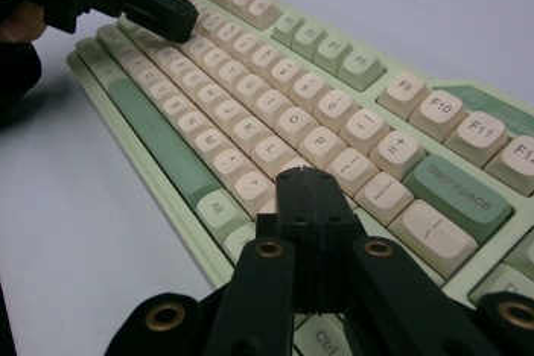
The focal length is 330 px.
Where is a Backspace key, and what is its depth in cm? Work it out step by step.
Position in the image: (460, 195)
Edge pixels: (444, 213), (472, 177)
Span in the image = sqrt((472 - 444)^2 + (213 - 177)^2) = 46 px
Real span: about 1.8 cm
Distance = focal length * real span / span in the image = 330 * 1.8 / 46 = 12.9 cm
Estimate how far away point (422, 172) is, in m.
0.132
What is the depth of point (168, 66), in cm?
21.2
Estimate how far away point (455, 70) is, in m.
0.202
